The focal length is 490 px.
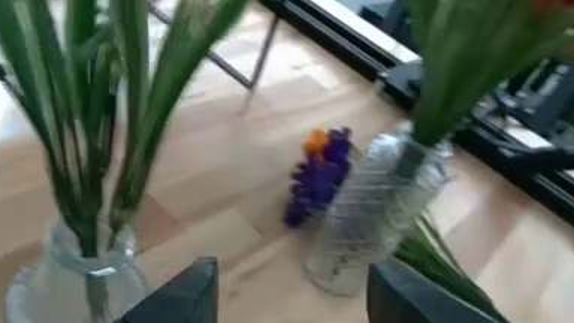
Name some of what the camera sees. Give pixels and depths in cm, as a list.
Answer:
- vase (71, 284): 16.5 cm

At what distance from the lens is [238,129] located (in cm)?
47.5

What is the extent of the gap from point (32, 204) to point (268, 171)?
20.1 cm

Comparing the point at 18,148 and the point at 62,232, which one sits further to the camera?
the point at 18,148

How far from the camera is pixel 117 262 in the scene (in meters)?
0.165

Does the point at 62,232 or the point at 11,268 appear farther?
the point at 11,268

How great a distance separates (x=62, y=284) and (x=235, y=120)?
1.086ft

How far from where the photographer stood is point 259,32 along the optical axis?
66.7 centimetres

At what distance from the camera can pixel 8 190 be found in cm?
31.7

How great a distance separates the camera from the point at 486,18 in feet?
0.750

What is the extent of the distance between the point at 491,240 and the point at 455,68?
0.290 m

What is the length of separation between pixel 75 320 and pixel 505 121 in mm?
666

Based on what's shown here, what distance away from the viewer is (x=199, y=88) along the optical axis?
0.504m

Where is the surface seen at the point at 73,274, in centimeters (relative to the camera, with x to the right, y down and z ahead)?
(-7.4, 3.9, 16.1)

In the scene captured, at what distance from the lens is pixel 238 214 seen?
0.383 metres

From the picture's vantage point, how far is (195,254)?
0.336 m

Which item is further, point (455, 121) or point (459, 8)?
point (455, 121)

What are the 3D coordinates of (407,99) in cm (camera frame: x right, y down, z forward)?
(15.1, -7.7, 63.1)
